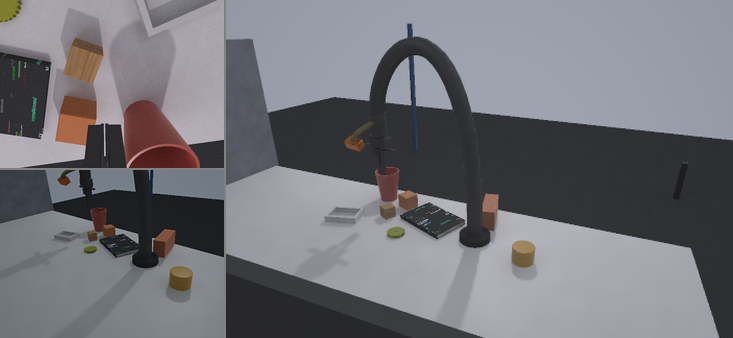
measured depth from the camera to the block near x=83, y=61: 0.221 metres.
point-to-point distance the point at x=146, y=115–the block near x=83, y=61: 0.100 metres.
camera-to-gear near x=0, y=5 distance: 0.215 metres.
